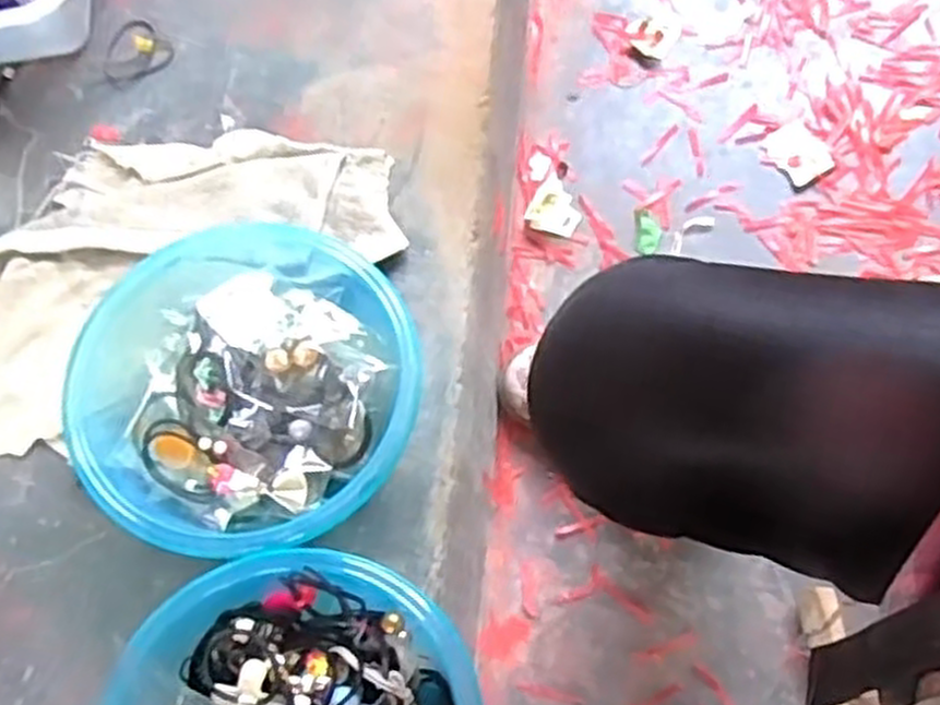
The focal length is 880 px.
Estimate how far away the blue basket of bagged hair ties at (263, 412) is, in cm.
60.3
